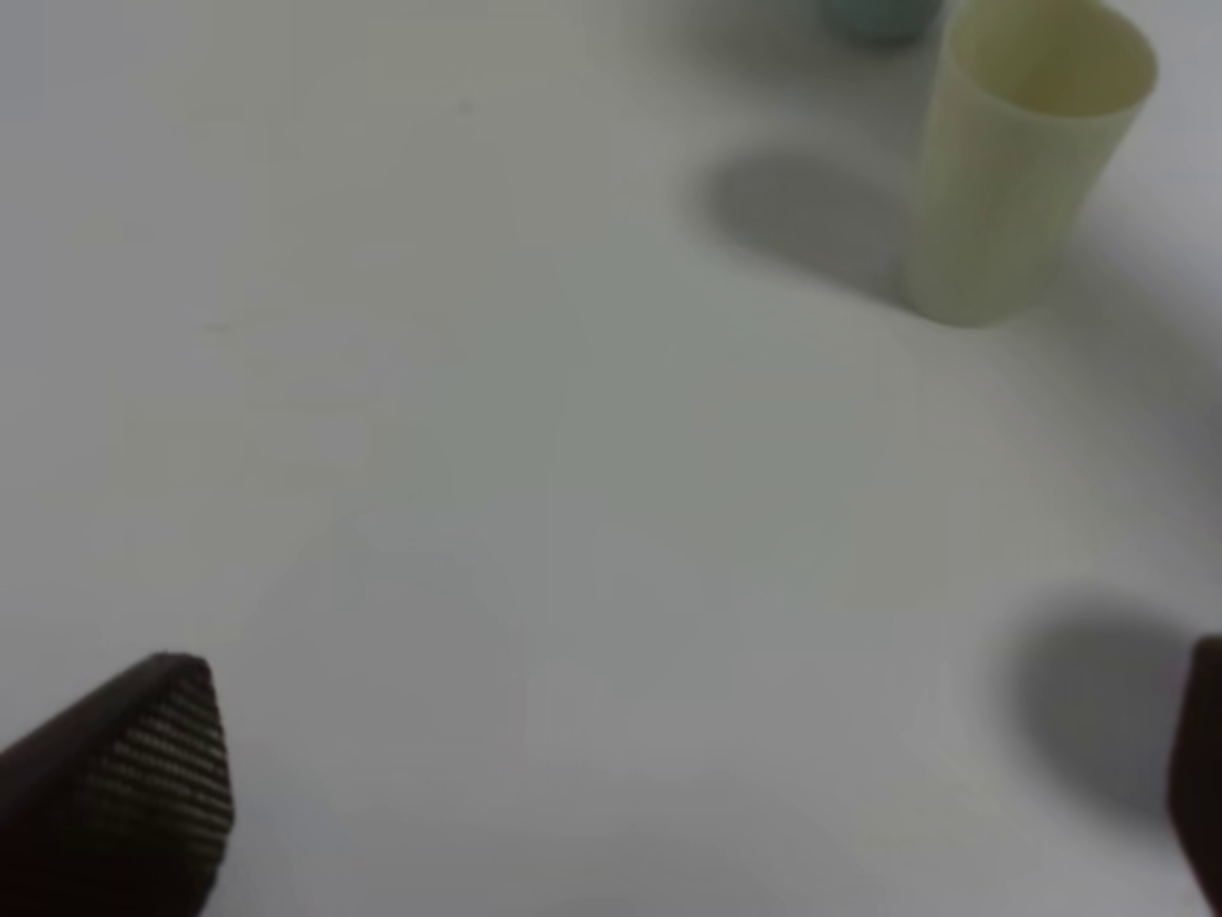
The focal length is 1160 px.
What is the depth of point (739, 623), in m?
0.323
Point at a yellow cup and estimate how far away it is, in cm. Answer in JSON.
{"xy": [1022, 155], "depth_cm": 33.1}
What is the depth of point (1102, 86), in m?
0.345
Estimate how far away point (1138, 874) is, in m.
0.282
